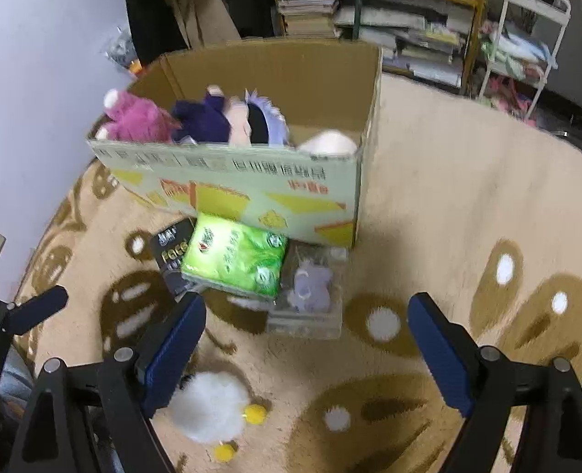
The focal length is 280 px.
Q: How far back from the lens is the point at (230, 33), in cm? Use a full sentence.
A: The point at (230, 33) has a depth from the camera of 81.7 centimetres.
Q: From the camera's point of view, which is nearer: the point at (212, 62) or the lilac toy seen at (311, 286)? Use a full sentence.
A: Of the two, the point at (212, 62) and the lilac toy seen at (311, 286), the one nearest the camera is the lilac toy seen at (311, 286).
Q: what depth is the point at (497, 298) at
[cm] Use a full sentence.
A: The picture puts the point at (497, 298) at a depth of 19.3 centimetres.
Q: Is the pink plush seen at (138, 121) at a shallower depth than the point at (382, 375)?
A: No
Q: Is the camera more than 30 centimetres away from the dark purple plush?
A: No
